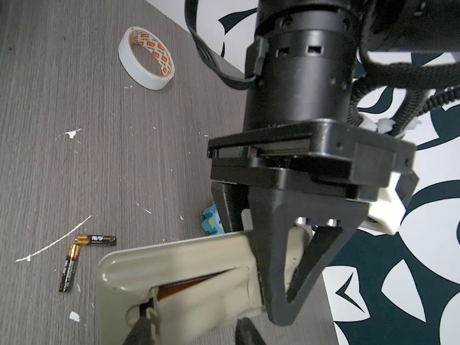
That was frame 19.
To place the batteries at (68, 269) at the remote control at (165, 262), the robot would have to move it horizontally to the right in the image.
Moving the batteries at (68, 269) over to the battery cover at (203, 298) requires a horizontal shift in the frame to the right.
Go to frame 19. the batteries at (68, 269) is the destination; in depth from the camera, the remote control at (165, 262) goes farther
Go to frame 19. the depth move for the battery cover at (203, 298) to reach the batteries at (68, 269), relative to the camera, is farther
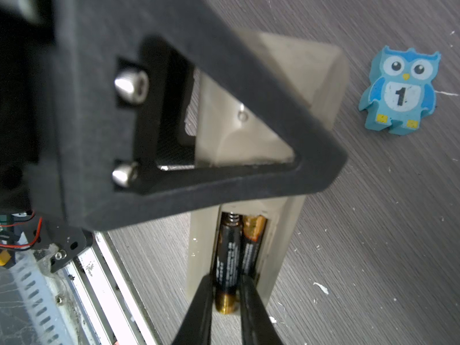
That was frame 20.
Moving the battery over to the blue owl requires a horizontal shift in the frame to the right.
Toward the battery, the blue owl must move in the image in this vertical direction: down.
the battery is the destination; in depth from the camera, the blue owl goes closer
